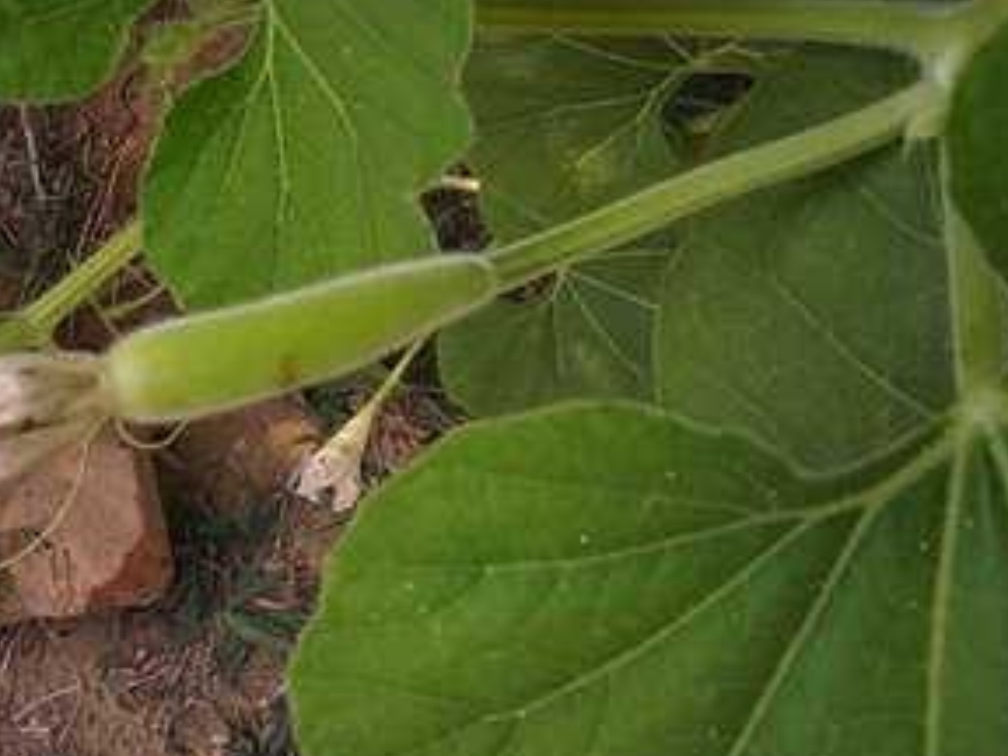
Measured from the camera, the thick plant stem @ column 733, row 19 is 84.6 cm away.
The spot at column 733, row 474 sits 79.5 cm from the camera.
The young green pumpkin fruit @ column 288, row 337 is at a depth of 69.7 cm.
